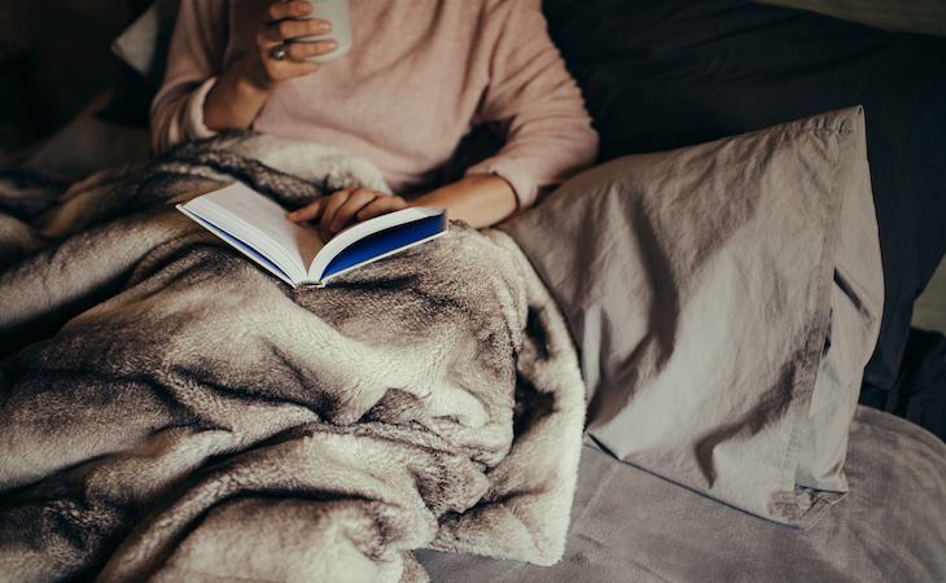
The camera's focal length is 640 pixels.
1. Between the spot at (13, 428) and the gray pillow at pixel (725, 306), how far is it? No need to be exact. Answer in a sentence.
I'd say 742mm.
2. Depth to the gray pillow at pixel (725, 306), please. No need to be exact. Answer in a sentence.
It's about 724mm away.
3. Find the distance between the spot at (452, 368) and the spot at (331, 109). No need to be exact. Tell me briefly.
549mm or so.
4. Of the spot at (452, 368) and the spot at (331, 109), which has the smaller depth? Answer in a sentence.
The spot at (452, 368) is closest.
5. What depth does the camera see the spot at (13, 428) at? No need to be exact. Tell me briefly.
Roughly 616mm from the viewpoint.
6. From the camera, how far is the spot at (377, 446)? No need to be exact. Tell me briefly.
Close to 643mm.
